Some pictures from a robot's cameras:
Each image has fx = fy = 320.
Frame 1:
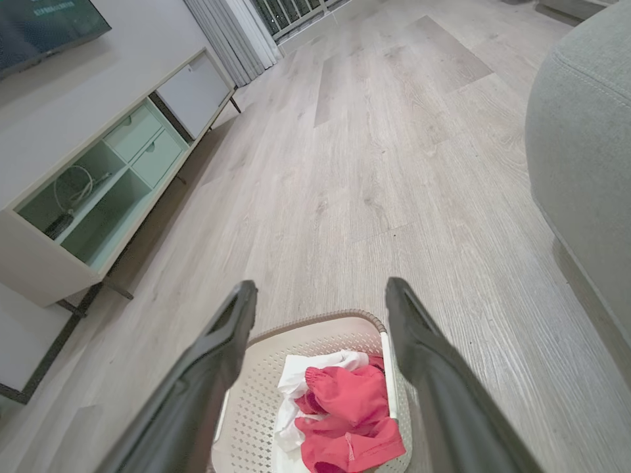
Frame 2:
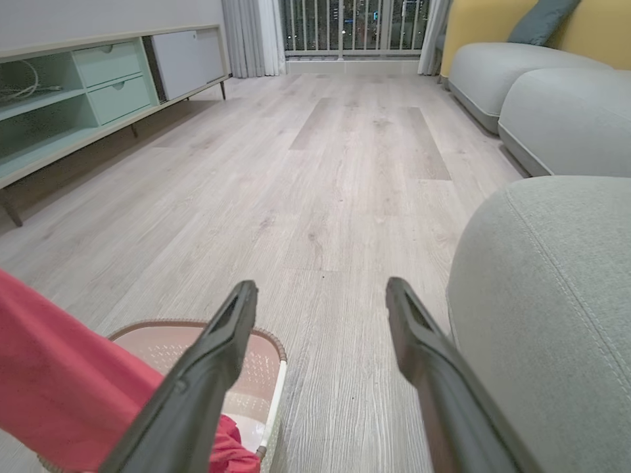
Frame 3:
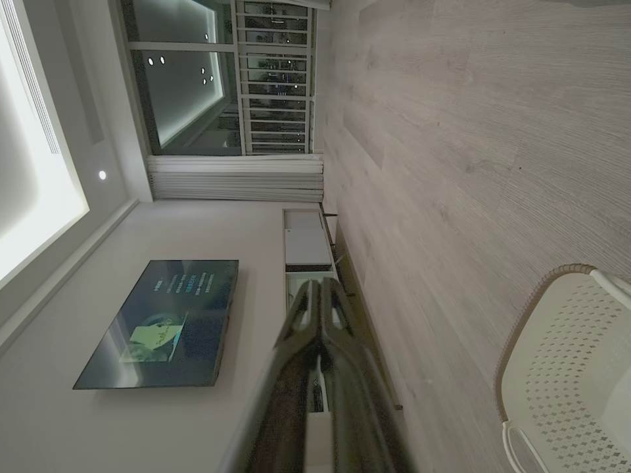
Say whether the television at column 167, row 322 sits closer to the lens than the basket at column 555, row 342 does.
no
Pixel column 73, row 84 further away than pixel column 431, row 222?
yes
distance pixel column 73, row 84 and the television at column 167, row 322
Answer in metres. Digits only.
2.981
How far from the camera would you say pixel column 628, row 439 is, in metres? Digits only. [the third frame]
0.445
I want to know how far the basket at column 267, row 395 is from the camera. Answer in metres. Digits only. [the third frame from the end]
0.608
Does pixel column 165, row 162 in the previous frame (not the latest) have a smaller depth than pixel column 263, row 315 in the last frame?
yes
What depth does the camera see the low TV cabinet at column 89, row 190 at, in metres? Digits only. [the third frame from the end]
1.434
